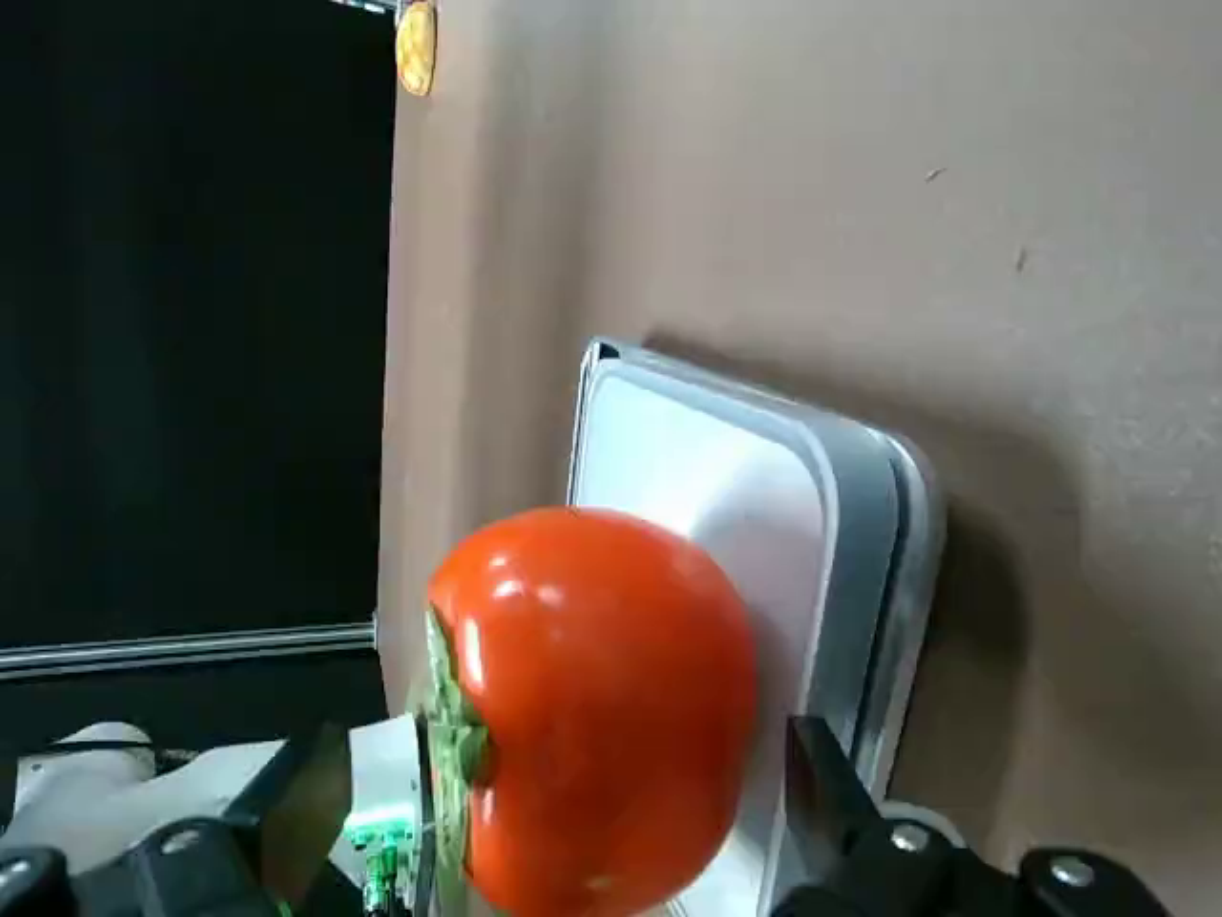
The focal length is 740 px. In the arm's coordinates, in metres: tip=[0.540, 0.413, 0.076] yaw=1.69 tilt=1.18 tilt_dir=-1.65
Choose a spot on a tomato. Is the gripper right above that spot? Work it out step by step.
Tomato: pixel (596, 635)
Going straight down, the gripper lands at: (572, 720)
Error right in the picture ≈ 0.019 m
Error up in the picture ≈ 0.021 m
Picture right, in the arm's axes = (cos(yaw), sin(yaw)) = (cos(1.69), sin(1.69)) = (-0.119, 0.993)
Picture up, in the arm's axes = (-sin(yaw), cos(yaw)) = (-0.993, -0.119)
Move = error right · picture right + error up · picture up = 0.019 · (-0.119, 0.993) + 0.021 · (-0.993, -0.119) = (-0.023, 0.016) m
New position = tip + move = (0.540, 0.413) + (-0.023, 0.016) = (0.517, 0.429) m
Length of the move = √((-0.023)² + 0.016²) = 0.028 m
Lined up (within 0.02 m)? 0.028 ≥ 0.02, so no
